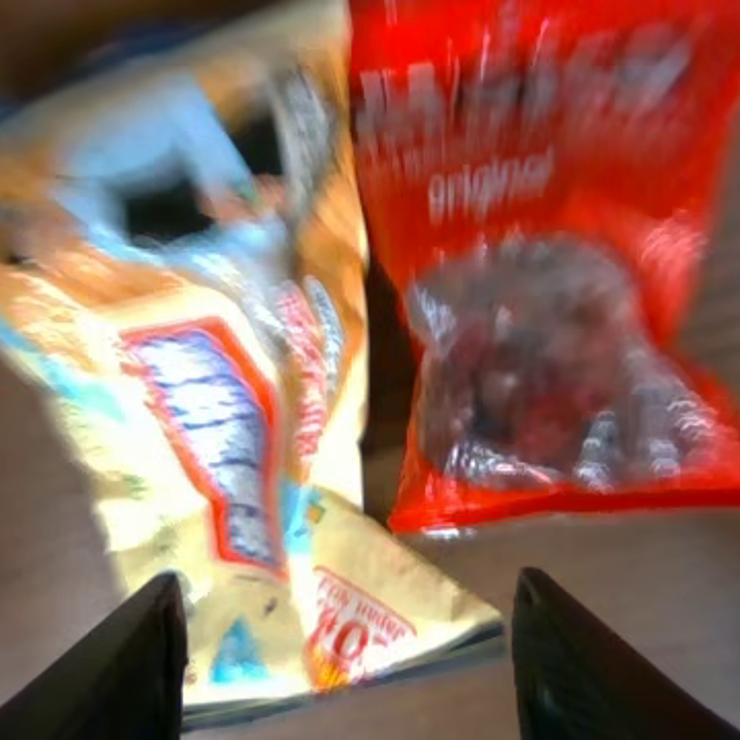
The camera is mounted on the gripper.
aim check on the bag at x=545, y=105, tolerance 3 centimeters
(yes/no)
No.

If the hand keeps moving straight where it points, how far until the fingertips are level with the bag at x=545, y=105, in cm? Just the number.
11.2

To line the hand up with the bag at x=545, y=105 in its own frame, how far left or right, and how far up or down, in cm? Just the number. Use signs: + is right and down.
(5.0, -5.9)

